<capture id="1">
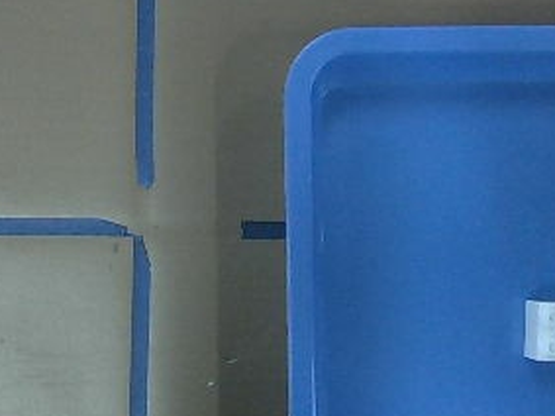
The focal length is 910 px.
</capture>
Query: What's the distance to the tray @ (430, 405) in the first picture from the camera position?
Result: 52.4 centimeters
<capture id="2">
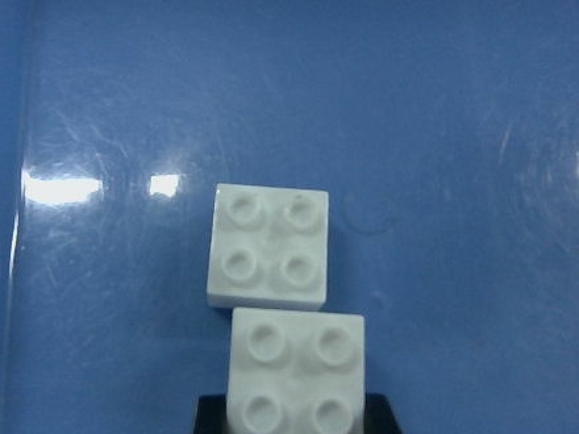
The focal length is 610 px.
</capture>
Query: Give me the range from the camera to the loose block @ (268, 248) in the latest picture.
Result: 16.6 centimeters
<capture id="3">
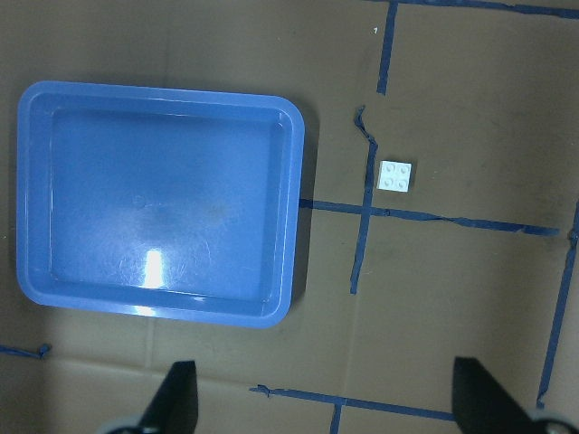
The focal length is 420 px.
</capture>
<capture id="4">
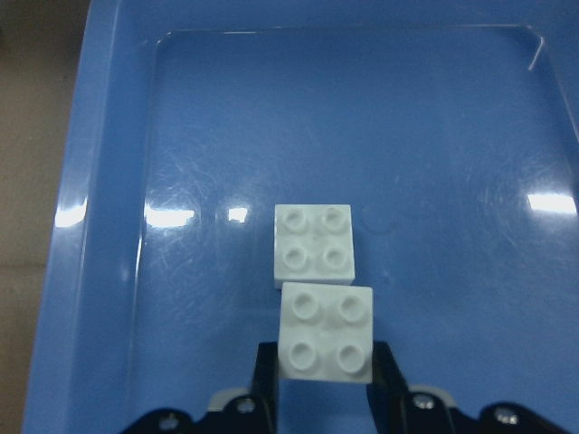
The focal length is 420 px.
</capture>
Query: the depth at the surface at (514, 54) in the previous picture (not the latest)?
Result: 46.1 centimeters
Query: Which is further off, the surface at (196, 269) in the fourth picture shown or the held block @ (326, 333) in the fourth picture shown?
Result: the surface at (196, 269) in the fourth picture shown
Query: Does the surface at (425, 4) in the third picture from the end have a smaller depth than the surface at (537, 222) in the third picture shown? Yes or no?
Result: yes
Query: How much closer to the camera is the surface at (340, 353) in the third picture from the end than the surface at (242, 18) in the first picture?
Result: 38.2 centimeters
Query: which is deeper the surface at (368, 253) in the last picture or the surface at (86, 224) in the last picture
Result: the surface at (368, 253) in the last picture
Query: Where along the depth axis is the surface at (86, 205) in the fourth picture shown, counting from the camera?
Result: 16.4 centimeters
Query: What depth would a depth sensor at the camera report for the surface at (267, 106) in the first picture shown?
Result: 52.9 centimeters
